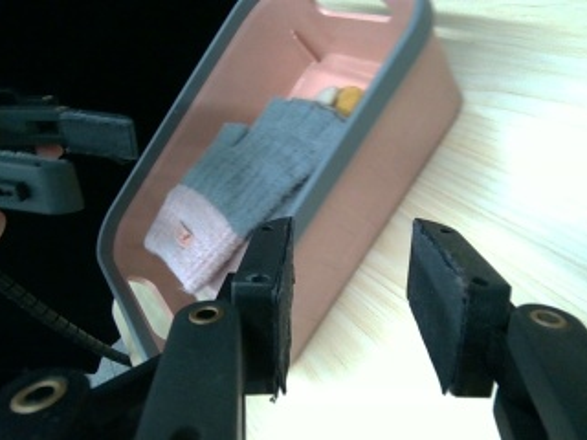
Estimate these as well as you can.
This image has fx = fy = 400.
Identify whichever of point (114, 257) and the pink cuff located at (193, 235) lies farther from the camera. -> Point (114, 257) sits farther back.
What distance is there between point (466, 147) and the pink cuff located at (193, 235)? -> Somewhere around 18.7cm.
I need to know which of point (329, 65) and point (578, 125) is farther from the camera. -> The more distant is point (329, 65).
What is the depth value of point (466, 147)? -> 25.2cm.
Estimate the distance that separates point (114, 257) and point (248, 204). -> 14.6cm
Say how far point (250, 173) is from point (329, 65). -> roughly 16.0cm
